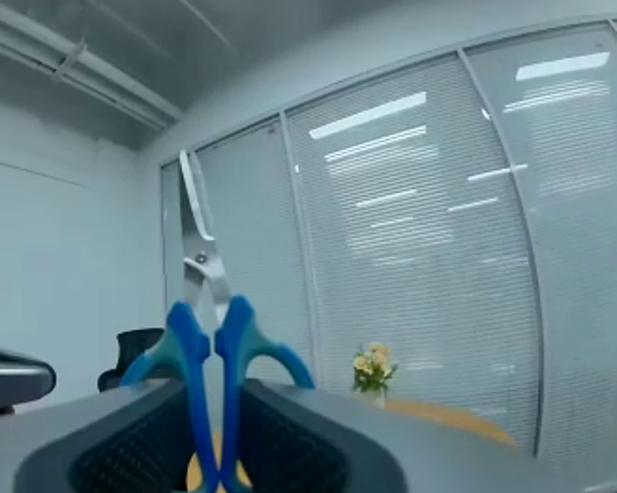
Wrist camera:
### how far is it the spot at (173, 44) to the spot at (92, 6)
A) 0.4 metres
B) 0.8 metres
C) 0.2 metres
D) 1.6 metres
B) 0.8 metres

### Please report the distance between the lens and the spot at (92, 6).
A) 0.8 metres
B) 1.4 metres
B) 1.4 metres

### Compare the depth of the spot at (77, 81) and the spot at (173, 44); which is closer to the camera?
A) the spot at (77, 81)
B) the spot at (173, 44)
A) the spot at (77, 81)

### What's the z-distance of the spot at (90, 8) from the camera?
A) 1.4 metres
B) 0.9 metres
A) 1.4 metres

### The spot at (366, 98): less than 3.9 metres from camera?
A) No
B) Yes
B) Yes

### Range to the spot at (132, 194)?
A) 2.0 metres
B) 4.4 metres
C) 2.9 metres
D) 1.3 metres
A) 2.0 metres

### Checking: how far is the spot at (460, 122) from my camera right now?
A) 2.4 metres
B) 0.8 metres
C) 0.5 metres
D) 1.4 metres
D) 1.4 metres

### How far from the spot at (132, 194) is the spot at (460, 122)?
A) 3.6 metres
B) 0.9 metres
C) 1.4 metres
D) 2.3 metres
D) 2.3 metres

